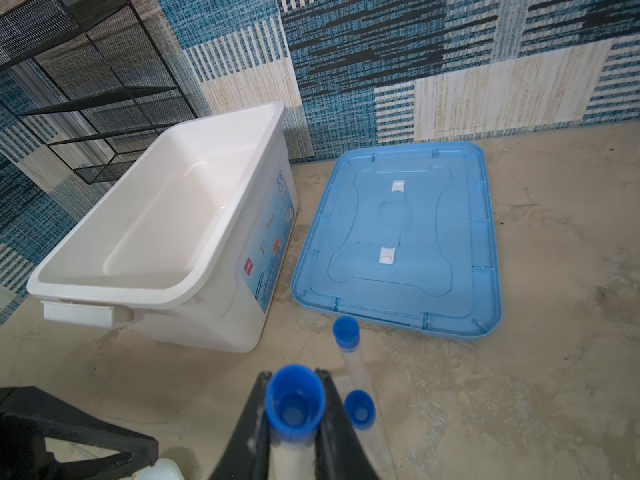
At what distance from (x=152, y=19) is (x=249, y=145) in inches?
12.21

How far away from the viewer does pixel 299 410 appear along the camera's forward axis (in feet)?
0.255

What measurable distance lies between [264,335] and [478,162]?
0.417 m

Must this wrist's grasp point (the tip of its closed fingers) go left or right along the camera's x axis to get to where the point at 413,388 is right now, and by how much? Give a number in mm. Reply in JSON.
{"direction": "right", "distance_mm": 104}

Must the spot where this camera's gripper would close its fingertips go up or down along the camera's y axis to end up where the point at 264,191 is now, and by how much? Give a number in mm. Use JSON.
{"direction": "up", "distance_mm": 108}

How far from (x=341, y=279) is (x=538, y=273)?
22.5cm

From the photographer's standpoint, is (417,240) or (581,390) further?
(417,240)

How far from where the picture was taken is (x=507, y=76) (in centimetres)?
46.7

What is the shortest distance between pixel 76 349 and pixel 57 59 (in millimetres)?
605

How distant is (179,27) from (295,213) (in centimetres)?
39.8

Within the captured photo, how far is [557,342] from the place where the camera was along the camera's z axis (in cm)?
29.0

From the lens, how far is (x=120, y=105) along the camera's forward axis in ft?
1.988

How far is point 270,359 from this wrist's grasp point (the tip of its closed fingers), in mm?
264

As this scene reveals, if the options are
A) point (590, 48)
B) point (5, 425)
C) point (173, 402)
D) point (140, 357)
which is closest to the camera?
point (5, 425)

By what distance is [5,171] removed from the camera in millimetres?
549

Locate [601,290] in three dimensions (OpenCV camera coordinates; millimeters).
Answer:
(289, 49, 312)

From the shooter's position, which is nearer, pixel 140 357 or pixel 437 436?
pixel 437 436

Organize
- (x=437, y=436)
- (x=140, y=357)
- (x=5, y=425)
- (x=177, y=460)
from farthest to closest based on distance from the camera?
(x=140, y=357) → (x=177, y=460) → (x=437, y=436) → (x=5, y=425)

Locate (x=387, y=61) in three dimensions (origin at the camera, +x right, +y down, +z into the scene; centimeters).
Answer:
(11.3, -28.8, 47.6)

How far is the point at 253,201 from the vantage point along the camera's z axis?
0.309 m

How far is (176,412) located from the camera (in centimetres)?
31.8

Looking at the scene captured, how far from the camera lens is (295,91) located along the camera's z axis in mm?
535

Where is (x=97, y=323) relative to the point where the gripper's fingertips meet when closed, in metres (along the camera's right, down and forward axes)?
(-0.174, 0.015, 0.113)

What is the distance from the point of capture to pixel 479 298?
327 millimetres

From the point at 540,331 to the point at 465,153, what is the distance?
11.47 inches

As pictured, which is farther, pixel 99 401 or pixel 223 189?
pixel 223 189

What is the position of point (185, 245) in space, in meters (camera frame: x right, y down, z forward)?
(-0.244, 0.009, 0.463)
